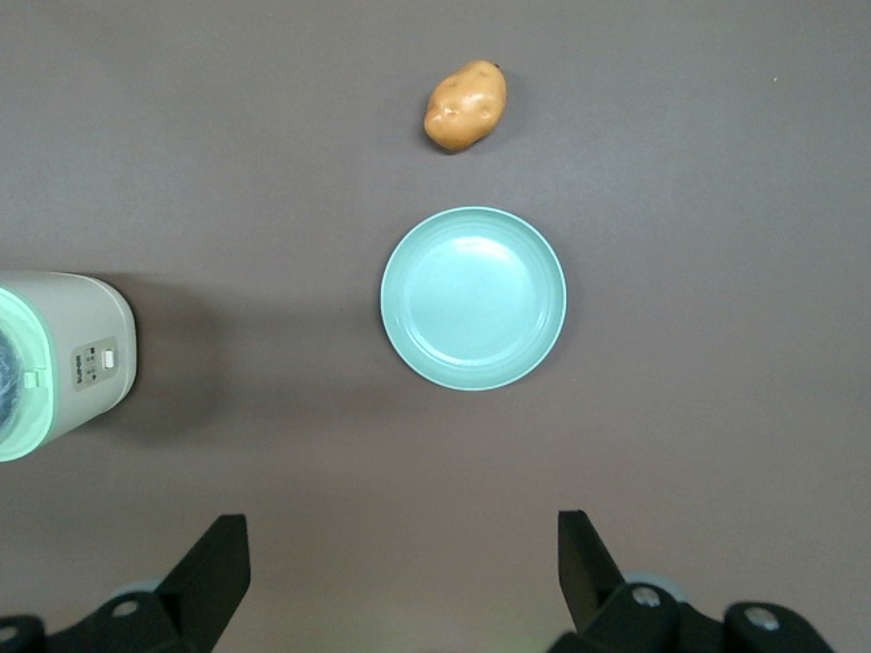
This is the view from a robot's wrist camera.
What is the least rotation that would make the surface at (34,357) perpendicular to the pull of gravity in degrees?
~42°
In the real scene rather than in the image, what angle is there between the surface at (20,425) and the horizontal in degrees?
~19°
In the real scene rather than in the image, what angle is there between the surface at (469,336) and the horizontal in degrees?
~0°
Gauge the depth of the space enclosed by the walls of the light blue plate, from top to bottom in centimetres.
~1.5 centimetres
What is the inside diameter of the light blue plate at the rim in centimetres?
~18.5 centimetres
